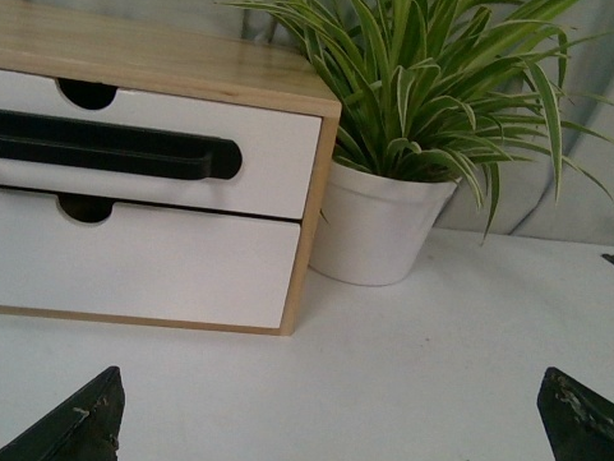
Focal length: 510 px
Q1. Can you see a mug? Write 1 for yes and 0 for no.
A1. 0

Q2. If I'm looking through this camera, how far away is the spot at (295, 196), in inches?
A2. 15.3 inches or so.

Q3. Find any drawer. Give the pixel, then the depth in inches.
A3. (268, 144), 14.4 inches

